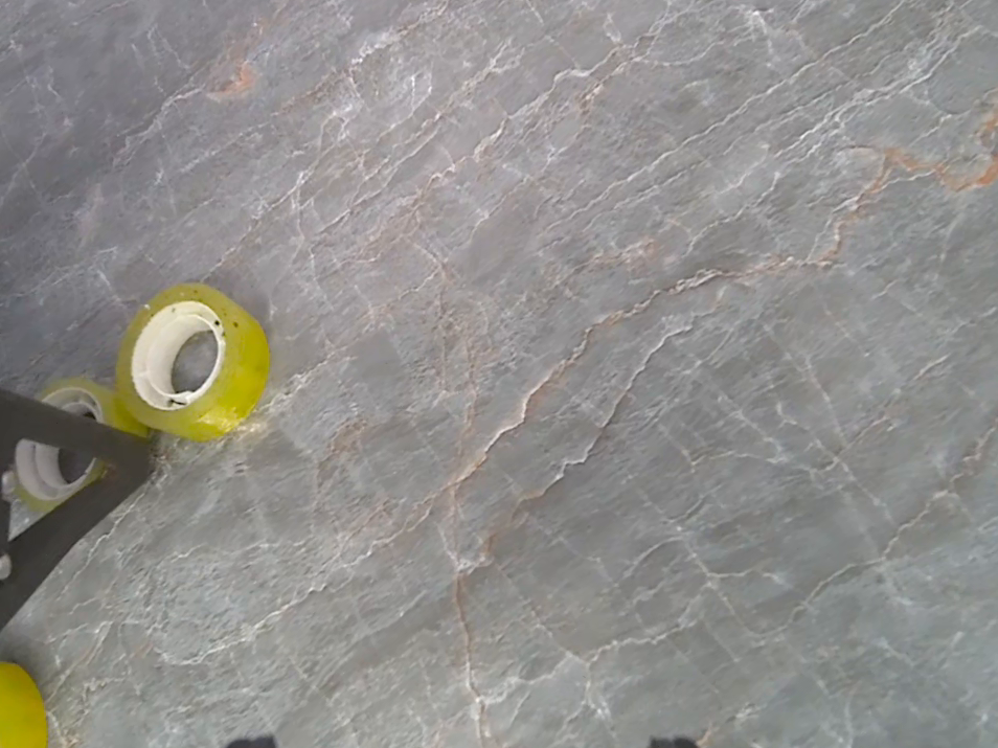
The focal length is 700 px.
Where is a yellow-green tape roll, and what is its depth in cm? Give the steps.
Position in the image: (186, 313)
Edges: (131, 322), (252, 408)
Size in pixels = √((252 − 131)² + (408 − 322)²) = 148 px
Real size ≈ 5.2 cm
Distance = focal length × real size / size in pixels = 700 × 5.2 / 148 = 24.6 cm
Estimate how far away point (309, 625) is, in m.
0.220
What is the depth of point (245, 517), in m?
0.235
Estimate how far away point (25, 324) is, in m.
0.279
